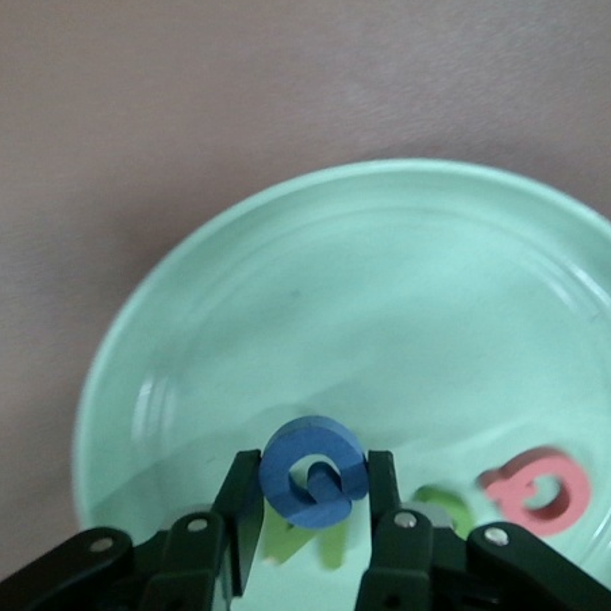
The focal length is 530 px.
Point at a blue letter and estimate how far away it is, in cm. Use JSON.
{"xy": [311, 473], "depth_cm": 15.1}
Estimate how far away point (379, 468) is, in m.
0.145
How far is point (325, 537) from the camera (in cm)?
18.6
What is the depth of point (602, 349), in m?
0.174
